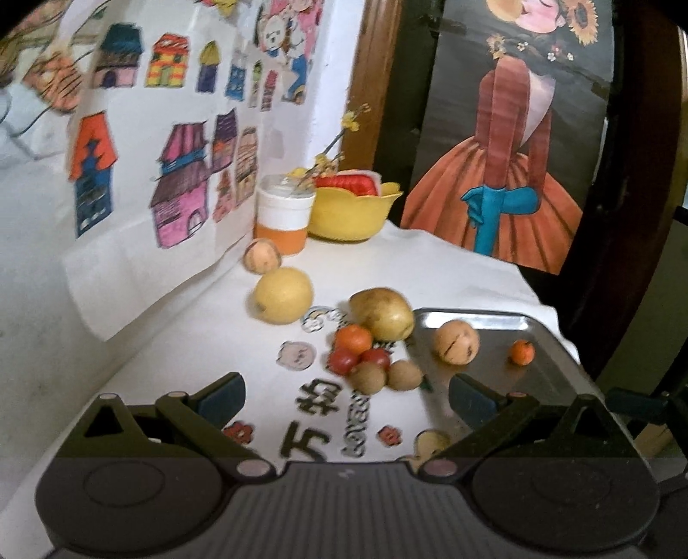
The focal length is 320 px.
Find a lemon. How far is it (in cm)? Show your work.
Position in the image: (283, 296)
Opposite edges: (253, 295), (313, 295)
Size in the image = 313 - 253 = 60 px
True size ~ 5.7 cm
Depth = focal length * true size / size in the image = 320 * 5.7 / 60 = 30.4 cm
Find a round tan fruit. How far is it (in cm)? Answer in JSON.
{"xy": [457, 342], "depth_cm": 28.9}
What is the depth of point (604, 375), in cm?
72.6
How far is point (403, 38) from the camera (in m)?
0.64
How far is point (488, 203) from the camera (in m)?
0.84
